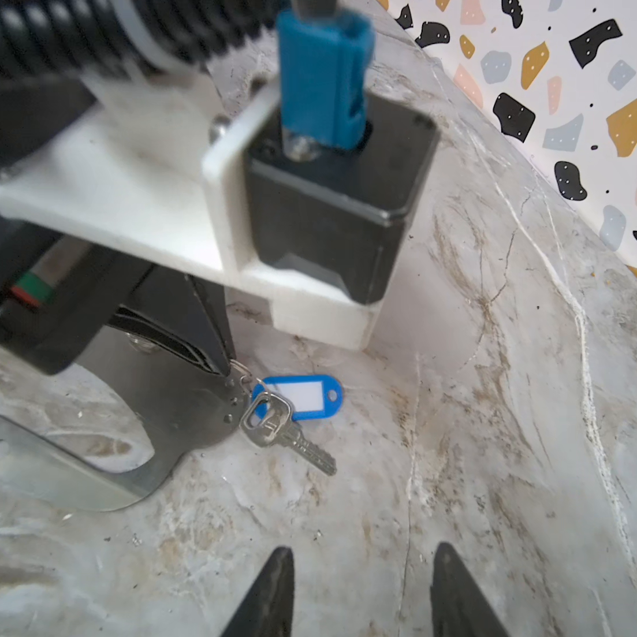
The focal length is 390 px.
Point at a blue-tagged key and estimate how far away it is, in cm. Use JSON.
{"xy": [312, 393], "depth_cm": 20.9}
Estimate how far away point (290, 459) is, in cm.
19.6
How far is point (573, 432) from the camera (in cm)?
26.7
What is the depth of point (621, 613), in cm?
21.6
